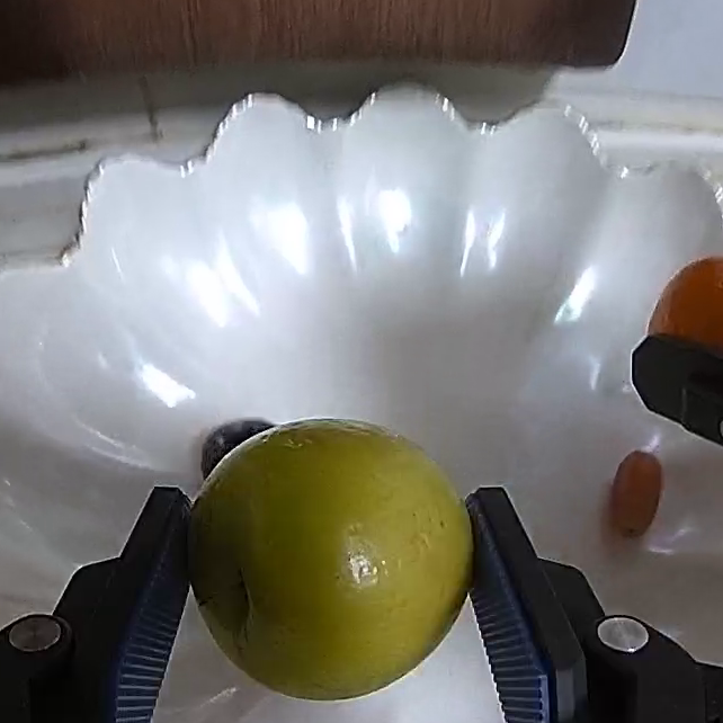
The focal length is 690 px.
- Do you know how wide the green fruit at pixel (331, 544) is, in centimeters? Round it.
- Around 4 cm across.
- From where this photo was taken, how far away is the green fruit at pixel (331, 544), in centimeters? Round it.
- The green fruit at pixel (331, 544) sits about 9 cm away.
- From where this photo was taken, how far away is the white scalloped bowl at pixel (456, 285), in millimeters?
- Looks like 273 mm.
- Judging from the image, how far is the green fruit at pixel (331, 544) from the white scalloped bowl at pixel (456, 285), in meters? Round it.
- 0.19 m or so.
